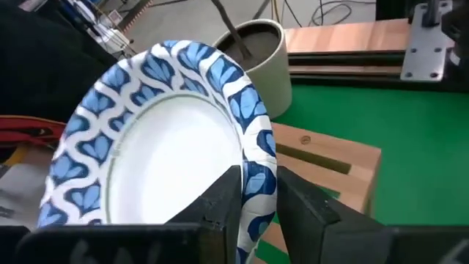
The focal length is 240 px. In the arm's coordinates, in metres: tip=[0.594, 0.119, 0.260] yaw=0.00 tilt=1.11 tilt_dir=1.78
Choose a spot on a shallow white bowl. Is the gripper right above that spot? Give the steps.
Shallow white bowl: pixel (157, 139)
Going straight down, the gripper lands at: (258, 175)
Gap right in the picture: about -0.086 m
Gap up in the picture: about 0.063 m
Picture right, in the arm's axes = (cos(yaw), sin(yaw)) = (cos(0.00), sin(0.00)) = (1.000, 0.000)
Picture up, in the arm's axes = (-sin(yaw), cos(yaw)) = (0.000, 1.000)
Move = gap right * picture right + gap up * picture up = -0.086 * (1.000, 0.000) + 0.063 * (0.000, 1.000) = (-0.086, 0.063) m
New position = tip + move = (0.594, 0.119) + (-0.086, 0.063) = (0.508, 0.182) m
Distance to move = sqrt((-0.086)^2 + 0.063^2) = 0.107 m
Lined up (within 0.02 m)? 0.107 >= 0.02, so no
